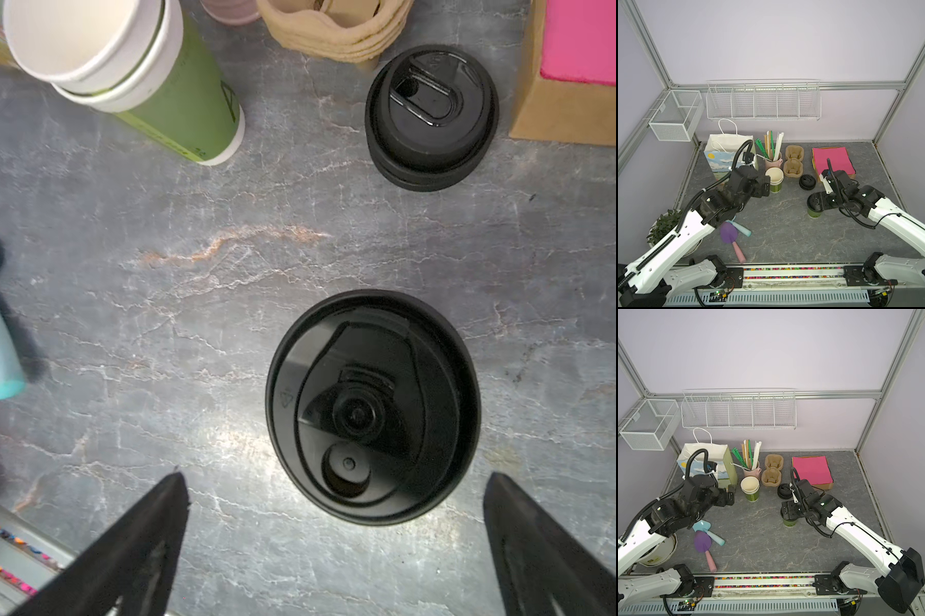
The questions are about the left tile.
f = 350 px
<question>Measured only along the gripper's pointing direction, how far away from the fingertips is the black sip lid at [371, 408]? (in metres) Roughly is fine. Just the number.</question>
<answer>0.03</answer>
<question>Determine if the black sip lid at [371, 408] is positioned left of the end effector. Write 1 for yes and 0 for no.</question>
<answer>0</answer>
